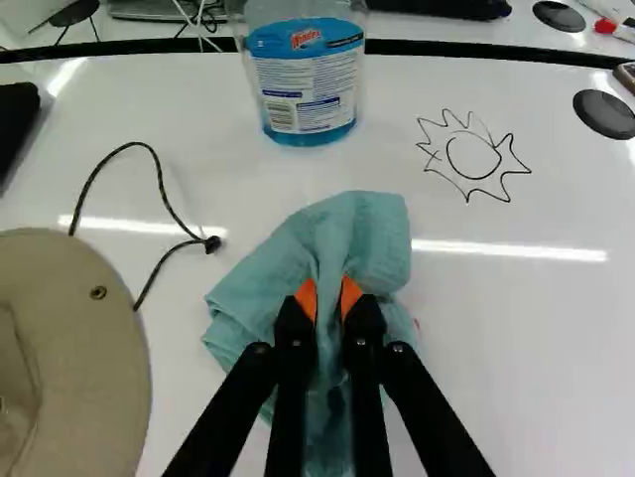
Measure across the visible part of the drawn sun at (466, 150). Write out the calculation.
Real span ≈ 12.7 cm
Edge pixels: (420, 116), (507, 181)
Apparent span = sqrt((507 - 420)^2 + (181 - 116)^2) = 109 px
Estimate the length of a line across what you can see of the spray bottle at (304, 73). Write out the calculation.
Real span ≈ 10.4 cm
Edge pixels: (246, 73), (361, 73)
Apparent span = 361 - 246 = 115 px
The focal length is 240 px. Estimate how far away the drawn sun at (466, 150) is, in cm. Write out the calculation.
Depth = focal length * real span / apparent span = 240 * 12.7 / 109 = 28.0 cm
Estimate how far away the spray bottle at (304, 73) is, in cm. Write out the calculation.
Depth = focal length * real span / apparent span = 240 * 10.4 / 115 = 21.7 cm
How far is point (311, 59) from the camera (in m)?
0.19
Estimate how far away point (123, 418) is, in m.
0.18
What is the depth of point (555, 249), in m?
0.23
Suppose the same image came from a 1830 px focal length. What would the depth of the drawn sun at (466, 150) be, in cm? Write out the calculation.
Depth = focal length * real span / apparent span = 1830 * 12.7 / 109 = 213.2 cm
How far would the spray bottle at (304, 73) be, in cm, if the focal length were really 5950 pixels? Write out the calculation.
Depth = focal length * real span / apparent span = 5950 * 10.4 / 115 = 538.1 cm
